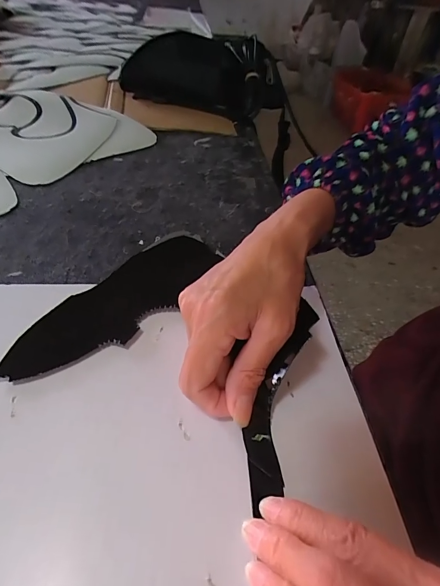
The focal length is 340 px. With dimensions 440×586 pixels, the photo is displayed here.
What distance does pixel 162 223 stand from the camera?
0.347 m

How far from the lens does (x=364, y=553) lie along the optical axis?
0.139m

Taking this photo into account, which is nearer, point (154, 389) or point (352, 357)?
point (154, 389)

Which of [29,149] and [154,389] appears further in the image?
[29,149]

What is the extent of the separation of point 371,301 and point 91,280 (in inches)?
51.20

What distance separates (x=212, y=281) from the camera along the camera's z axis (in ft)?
0.677

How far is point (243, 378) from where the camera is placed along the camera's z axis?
199mm

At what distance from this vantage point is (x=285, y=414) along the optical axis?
0.217 metres

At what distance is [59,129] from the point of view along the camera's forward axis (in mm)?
449

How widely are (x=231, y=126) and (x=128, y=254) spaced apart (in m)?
0.334

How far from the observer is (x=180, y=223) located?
1.134 ft

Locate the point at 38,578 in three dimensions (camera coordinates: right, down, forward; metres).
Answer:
(-0.085, 0.134, 0.161)

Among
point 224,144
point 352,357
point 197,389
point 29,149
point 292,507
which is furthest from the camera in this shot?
point 352,357

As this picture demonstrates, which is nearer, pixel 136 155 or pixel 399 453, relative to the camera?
pixel 399 453

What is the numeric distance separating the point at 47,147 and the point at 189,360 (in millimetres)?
391

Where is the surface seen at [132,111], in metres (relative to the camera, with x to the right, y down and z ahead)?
(-0.137, -0.286, 0.542)

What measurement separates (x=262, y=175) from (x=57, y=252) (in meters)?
0.267

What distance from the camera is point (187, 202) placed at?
14.86 inches

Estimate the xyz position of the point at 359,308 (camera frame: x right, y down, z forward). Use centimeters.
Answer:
(55.0, 6.2, 135.7)

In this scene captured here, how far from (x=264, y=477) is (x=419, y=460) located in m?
0.206

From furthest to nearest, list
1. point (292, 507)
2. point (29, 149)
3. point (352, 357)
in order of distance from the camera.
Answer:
point (352, 357), point (29, 149), point (292, 507)

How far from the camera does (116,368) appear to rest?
231 millimetres

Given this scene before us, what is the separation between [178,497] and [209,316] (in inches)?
4.00
